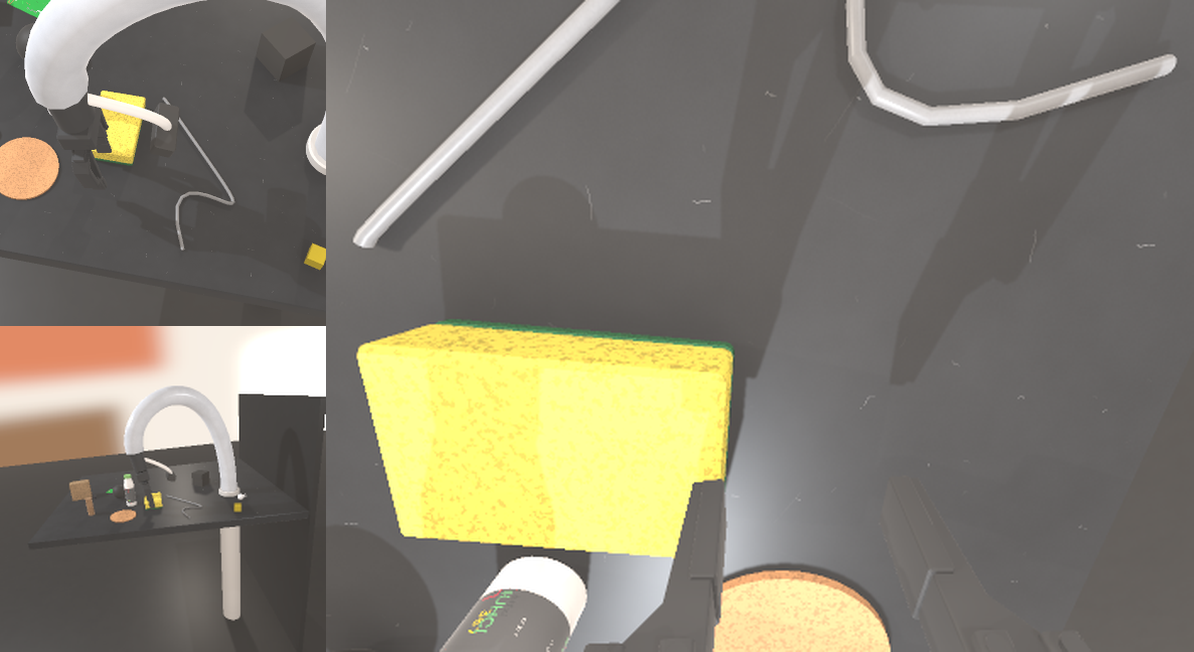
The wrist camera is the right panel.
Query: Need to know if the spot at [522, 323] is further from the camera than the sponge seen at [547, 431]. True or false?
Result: True
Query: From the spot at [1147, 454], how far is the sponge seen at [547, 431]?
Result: It's about 140.1 centimeters.
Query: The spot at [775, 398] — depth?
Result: Roughly 13.8 centimeters.
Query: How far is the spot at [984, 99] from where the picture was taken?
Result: Estimated at 10.8 centimeters.
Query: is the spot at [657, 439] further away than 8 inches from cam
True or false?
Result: False
